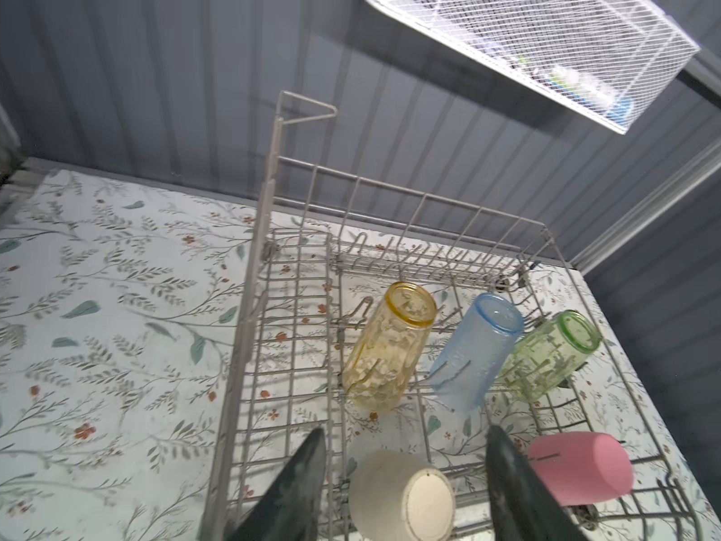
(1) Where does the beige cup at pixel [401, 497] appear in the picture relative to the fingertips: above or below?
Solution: In the picture, the beige cup at pixel [401, 497] is below the fingertips.
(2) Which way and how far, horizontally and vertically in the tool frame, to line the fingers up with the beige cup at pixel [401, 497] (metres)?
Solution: Move the gripper 0.003 metres left and 0.175 metres down.
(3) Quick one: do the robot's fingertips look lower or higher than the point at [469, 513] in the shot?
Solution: In the shot, the robot's fingertips appear higher than the point at [469, 513].
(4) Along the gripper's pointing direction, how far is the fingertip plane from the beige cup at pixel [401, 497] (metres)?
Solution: Estimated 0.078 metres.
